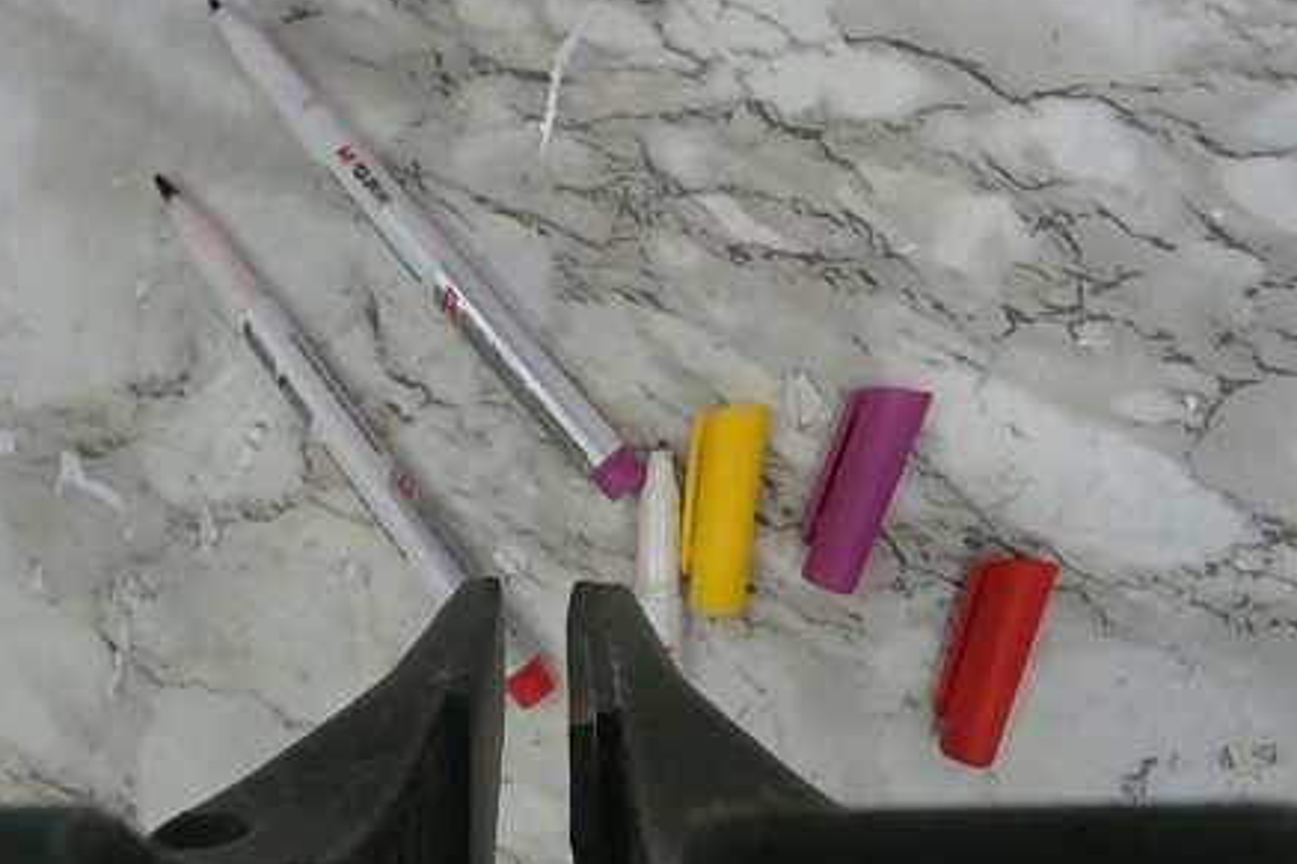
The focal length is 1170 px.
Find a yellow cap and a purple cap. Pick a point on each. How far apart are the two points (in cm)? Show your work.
Yellow cap: pixel (725, 506), depth ≈ 22.5 cm
Purple cap: pixel (865, 485), depth ≈ 22.1 cm
Difference across the image ≈ 2.6 cm
Depth difference = 22.5 - 22.1 = 0.4 cm
Distance = √(difference across the image² + depth difference²) = √(2.6² + 0.4²) = 2.6 cm
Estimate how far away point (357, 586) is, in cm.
24.9
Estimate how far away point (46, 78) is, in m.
0.250
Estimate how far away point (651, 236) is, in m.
0.234
